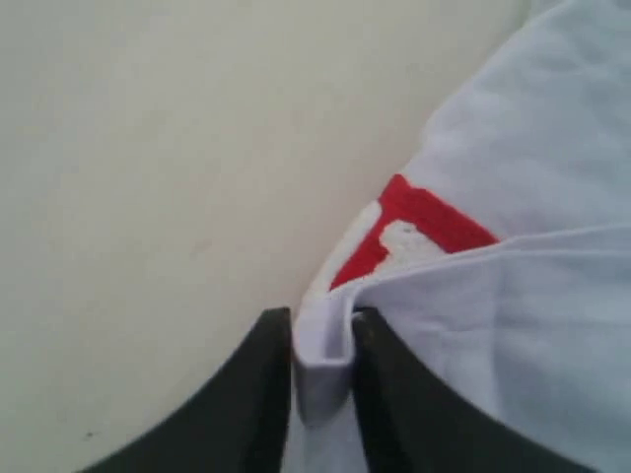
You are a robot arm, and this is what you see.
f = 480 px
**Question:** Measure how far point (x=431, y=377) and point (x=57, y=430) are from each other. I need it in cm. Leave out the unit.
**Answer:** 19.1

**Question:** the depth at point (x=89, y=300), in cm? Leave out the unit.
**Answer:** 21.5

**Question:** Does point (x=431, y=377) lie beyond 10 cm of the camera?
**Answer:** no

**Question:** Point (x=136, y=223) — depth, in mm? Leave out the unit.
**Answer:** 216

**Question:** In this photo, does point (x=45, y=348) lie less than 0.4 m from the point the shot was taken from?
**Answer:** yes

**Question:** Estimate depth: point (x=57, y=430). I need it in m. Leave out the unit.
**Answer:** 0.209

